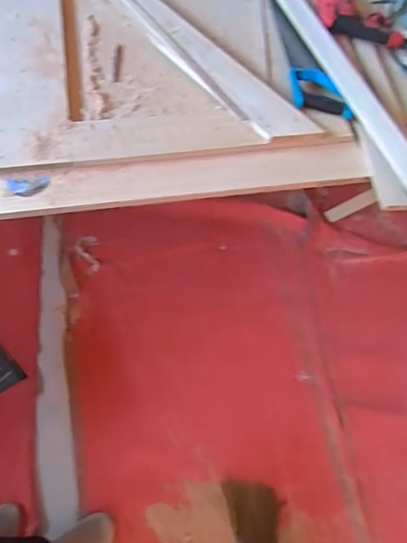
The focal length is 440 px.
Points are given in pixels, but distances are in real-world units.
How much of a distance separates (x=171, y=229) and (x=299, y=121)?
0.892m

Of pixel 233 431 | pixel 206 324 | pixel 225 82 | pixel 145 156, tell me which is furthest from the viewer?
pixel 206 324

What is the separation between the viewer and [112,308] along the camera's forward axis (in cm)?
159.3

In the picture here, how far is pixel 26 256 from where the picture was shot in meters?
1.624

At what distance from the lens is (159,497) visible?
4.301ft

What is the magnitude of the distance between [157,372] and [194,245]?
482mm

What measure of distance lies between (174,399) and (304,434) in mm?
421

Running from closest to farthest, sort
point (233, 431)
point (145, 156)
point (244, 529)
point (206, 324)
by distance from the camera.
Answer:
1. point (145, 156)
2. point (244, 529)
3. point (233, 431)
4. point (206, 324)

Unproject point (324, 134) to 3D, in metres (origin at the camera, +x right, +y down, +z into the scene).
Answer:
(0.244, -0.275, 0.862)

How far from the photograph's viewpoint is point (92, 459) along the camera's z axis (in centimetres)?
133.8

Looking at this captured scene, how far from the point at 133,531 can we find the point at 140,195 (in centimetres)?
96.9

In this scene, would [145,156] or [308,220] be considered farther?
[308,220]

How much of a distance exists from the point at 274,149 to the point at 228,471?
38.56 inches

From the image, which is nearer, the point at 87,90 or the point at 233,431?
the point at 87,90

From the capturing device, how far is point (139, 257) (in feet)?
5.441

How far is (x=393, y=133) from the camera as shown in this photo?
33.39 inches

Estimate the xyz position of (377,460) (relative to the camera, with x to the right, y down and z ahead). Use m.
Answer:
(0.546, 0.588, 1.388)

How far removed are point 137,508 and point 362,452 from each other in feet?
2.311

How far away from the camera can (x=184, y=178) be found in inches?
32.62

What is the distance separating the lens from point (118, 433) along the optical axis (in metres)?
1.387

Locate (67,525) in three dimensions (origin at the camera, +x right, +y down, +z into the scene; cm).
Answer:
(-36.4, 68.0, 123.6)

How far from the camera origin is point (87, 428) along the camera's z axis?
1.388 metres
